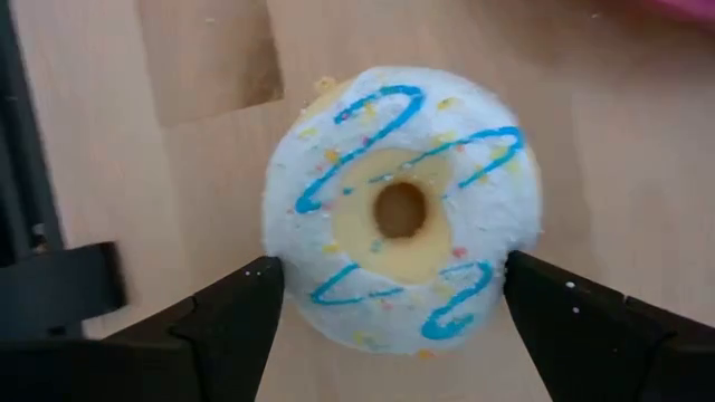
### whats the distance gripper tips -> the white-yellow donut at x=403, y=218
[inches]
0.6 in.

